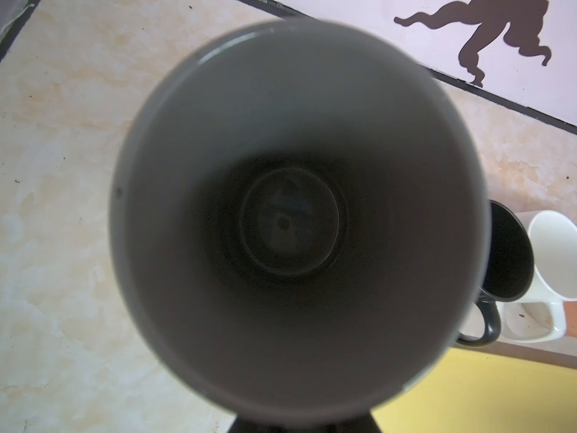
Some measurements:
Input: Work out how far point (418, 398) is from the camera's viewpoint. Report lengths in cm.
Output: Approximately 25.3 centimeters.
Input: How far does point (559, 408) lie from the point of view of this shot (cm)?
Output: Approximately 27.7 centimeters.
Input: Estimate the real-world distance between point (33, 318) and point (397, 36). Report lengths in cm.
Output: Approximately 52.5 centimeters.
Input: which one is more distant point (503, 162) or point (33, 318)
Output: Point (503, 162).
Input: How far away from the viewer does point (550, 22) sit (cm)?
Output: Approximately 30.2 centimeters.
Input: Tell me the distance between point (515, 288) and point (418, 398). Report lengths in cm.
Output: Approximately 14.4 centimeters.
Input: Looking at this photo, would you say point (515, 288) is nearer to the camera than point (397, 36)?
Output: Yes.
